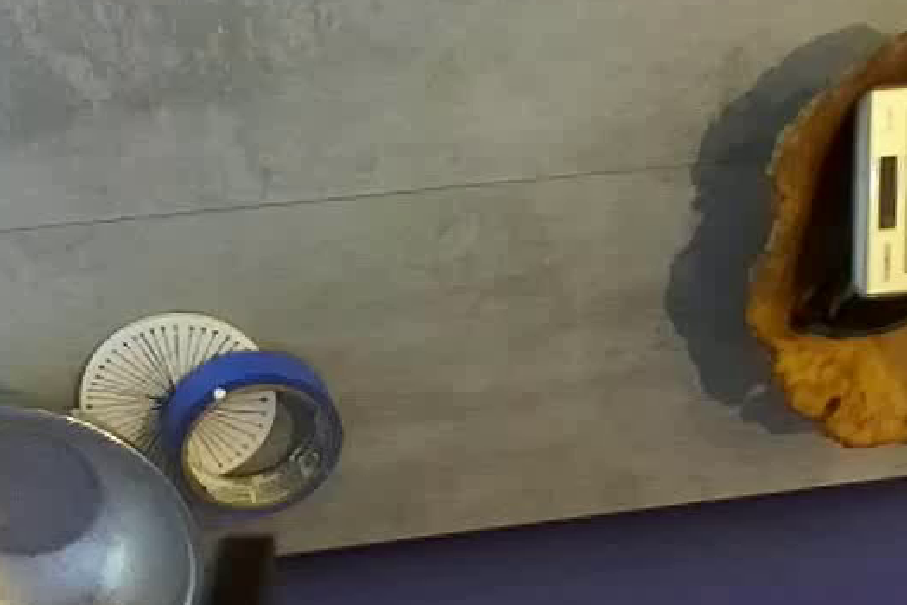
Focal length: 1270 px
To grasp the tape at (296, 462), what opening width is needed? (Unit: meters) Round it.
0.10 meters.
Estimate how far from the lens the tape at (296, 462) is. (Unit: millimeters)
718 millimeters.
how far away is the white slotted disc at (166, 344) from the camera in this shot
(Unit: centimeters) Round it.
67 centimeters.
